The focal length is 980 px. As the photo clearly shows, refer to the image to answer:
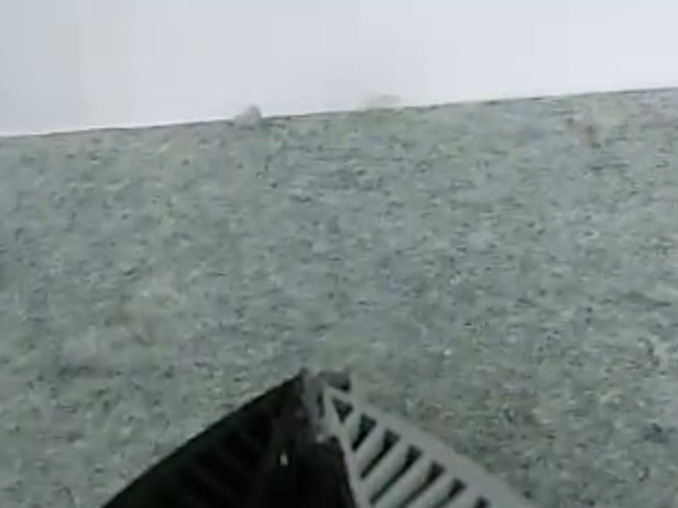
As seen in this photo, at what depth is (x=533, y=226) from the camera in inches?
14.81

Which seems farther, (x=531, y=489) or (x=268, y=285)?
(x=268, y=285)

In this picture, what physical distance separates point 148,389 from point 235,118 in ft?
0.608

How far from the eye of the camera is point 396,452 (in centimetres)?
11.2

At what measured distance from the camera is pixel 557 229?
14.72 inches

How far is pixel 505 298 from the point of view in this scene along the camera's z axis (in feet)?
1.116

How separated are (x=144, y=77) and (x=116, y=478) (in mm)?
230

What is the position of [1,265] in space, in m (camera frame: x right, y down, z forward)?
(-0.127, 0.005, 0.372)

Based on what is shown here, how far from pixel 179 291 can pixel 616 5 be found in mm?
244

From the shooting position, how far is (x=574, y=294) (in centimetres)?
33.9

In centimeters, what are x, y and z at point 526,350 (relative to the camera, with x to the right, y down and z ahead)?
(6.1, 3.1, 31.6)

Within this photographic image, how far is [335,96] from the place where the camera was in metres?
0.466

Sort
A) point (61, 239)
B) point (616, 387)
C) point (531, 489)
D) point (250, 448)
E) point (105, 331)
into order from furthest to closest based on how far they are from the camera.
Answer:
1. point (61, 239)
2. point (105, 331)
3. point (616, 387)
4. point (531, 489)
5. point (250, 448)

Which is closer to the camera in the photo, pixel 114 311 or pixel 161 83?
pixel 114 311

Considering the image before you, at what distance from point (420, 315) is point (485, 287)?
2.8cm

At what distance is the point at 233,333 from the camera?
332 millimetres

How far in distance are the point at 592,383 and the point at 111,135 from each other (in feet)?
0.833

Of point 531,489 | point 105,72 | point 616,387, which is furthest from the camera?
point 105,72

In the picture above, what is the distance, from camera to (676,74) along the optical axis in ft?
1.540

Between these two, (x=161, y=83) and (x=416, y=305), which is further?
(x=161, y=83)

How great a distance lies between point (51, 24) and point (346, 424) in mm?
367

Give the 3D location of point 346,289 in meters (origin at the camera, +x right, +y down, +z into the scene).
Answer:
(0.003, 0.013, 0.349)

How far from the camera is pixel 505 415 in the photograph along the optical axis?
29.2cm
